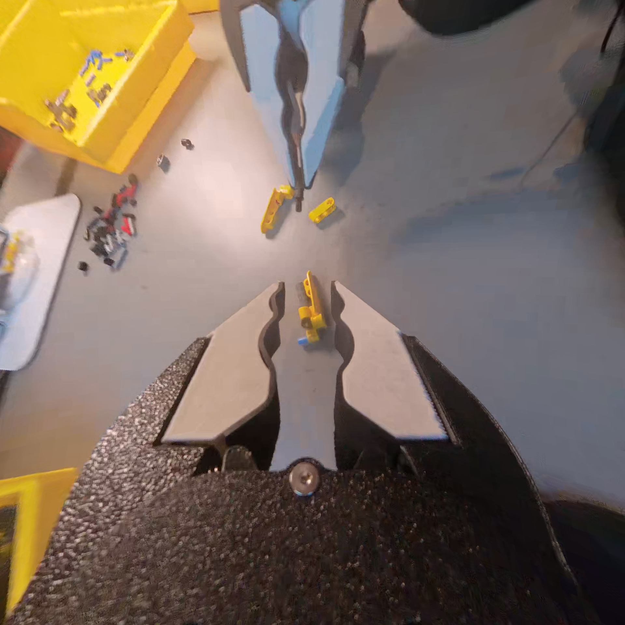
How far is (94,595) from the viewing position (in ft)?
0.126

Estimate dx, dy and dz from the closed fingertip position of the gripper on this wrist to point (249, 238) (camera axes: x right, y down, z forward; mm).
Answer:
(-57, -53, 86)

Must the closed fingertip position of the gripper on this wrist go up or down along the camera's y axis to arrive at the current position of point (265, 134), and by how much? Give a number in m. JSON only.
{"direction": "up", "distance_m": 0.167}

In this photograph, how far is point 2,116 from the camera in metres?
0.300

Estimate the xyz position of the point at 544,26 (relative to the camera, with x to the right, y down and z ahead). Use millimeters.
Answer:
(178, -220, 202)

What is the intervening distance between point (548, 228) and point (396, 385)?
0.167m

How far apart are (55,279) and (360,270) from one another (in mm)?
358

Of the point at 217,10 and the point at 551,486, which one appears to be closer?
the point at 551,486

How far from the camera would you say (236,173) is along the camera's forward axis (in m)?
0.266

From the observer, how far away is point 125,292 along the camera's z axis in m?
0.271

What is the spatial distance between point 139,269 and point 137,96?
0.199 m

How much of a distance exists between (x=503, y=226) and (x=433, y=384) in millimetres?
152

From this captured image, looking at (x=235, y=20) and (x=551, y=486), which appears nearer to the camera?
(x=551, y=486)

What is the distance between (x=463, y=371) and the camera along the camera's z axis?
15.8cm

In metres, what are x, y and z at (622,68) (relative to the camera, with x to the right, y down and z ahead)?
(0.198, -0.156, 0.167)

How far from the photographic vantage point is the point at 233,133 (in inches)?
11.14

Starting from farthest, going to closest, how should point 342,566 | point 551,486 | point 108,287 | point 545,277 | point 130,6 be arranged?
point 130,6 > point 108,287 > point 545,277 > point 551,486 > point 342,566

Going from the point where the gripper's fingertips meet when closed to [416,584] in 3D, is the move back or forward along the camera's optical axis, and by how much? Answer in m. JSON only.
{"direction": "back", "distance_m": 0.113}

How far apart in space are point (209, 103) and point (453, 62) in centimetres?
26.0

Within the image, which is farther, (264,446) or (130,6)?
(130,6)

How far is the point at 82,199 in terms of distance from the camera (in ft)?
1.127

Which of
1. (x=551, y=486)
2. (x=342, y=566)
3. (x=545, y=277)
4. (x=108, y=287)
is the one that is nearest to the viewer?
(x=342, y=566)

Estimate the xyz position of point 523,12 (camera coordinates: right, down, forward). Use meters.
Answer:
(0.170, -0.241, 0.211)

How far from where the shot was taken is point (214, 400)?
0.072 meters

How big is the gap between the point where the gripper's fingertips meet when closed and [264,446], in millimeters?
106

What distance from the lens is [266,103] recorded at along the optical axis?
17.4cm

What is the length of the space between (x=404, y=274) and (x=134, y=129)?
36.0 cm
